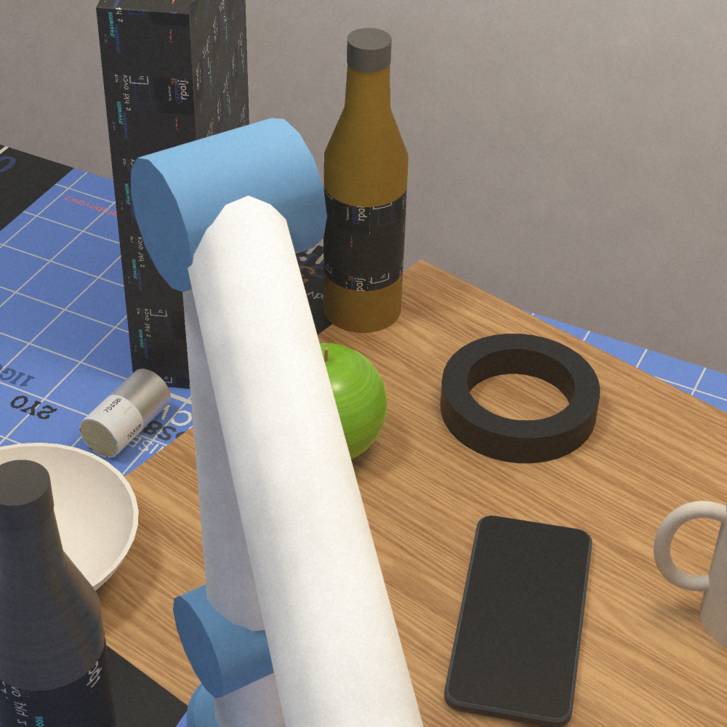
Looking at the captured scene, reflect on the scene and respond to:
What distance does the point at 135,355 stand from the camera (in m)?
1.092

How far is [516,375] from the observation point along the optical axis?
3.699 feet

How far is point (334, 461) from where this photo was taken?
0.541 metres

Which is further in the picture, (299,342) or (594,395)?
(594,395)

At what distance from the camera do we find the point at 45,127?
5.833 ft

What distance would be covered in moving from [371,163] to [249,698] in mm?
410

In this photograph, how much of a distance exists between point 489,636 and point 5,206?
58.6 cm

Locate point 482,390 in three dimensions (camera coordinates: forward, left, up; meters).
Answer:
(1.114, -0.086, -0.020)

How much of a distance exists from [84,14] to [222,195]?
111.1 centimetres

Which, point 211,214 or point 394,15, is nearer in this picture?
point 211,214

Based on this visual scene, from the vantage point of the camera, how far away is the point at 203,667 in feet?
2.617

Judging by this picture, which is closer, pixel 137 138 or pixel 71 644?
pixel 71 644

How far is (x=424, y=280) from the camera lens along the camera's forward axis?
3.975 feet

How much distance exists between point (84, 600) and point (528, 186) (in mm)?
865

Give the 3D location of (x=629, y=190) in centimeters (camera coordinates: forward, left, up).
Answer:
(146.5, -25.3, 16.4)

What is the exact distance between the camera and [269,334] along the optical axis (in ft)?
1.868

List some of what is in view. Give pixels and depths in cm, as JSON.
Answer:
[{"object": "phone", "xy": [520, 622], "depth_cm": 94.0}, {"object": "bottle", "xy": [365, 195], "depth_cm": 107.9}]

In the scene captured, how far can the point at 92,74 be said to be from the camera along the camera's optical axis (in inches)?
66.71
